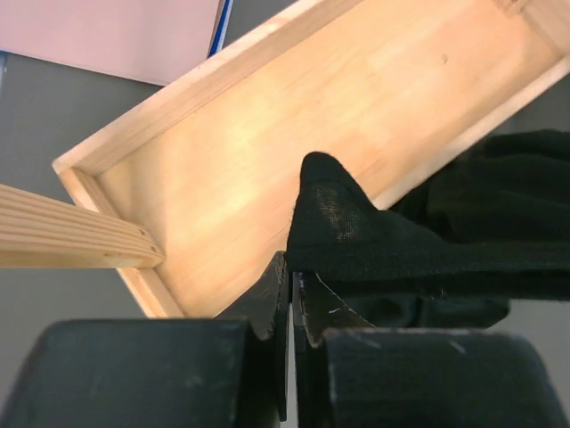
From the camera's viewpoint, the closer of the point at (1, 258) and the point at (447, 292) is the point at (447, 292).
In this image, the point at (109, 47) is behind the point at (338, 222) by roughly 26.8 centimeters.
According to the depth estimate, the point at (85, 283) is 38.0 centimeters from the camera.
